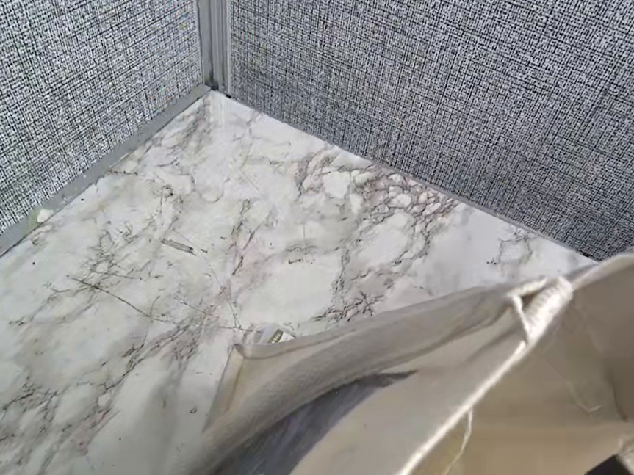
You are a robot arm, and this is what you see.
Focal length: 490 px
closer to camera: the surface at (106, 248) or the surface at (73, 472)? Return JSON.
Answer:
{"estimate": "surface at (73, 472)"}
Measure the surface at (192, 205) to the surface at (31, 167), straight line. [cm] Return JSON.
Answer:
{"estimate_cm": 19.3}
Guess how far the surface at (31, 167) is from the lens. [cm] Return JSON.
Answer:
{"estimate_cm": 60.7}
